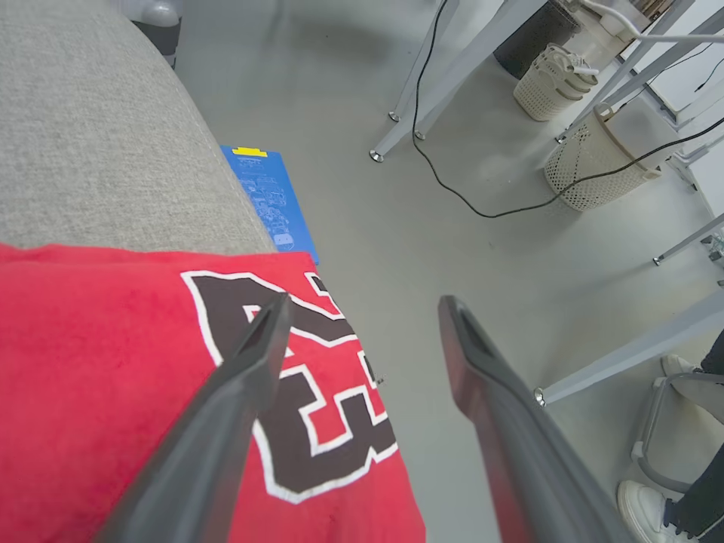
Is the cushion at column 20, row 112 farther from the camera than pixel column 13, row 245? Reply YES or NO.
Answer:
YES.
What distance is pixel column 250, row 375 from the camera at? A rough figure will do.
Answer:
8 cm.
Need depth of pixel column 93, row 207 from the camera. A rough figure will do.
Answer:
17 cm.
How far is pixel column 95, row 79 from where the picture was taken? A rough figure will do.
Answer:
21 cm.
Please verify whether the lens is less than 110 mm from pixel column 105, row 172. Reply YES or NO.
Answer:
NO.
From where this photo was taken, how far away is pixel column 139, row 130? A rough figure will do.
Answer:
21 cm.
